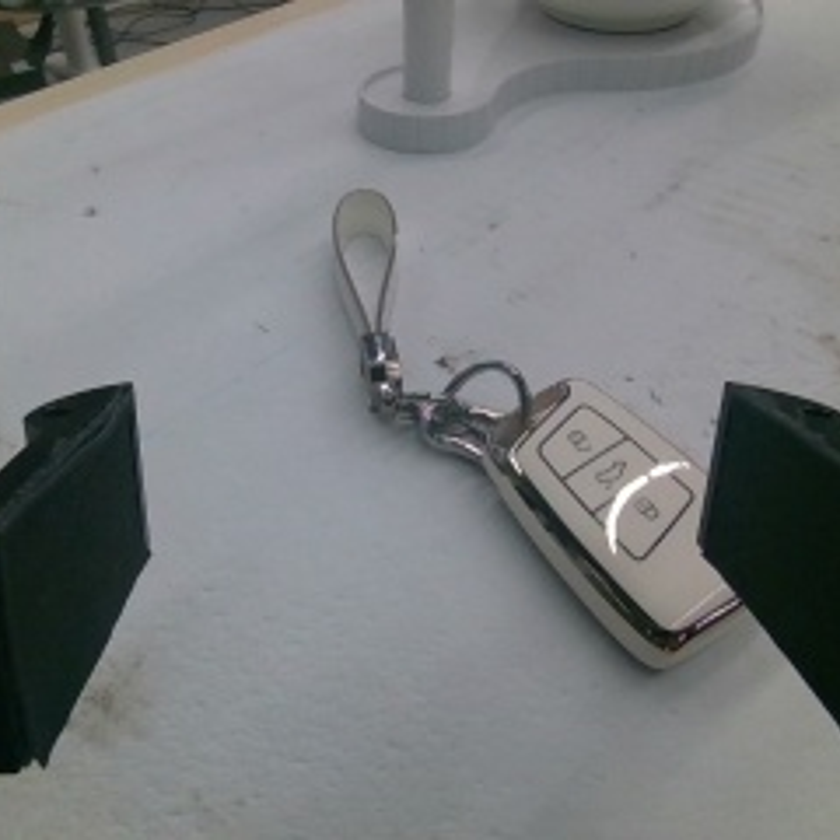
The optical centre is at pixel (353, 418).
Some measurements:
Where would the key fob be in the camera's coordinate system (x right, y up, z backward)? Give x, y, z in metres.
Answer: [0.053, -0.015, -0.163]
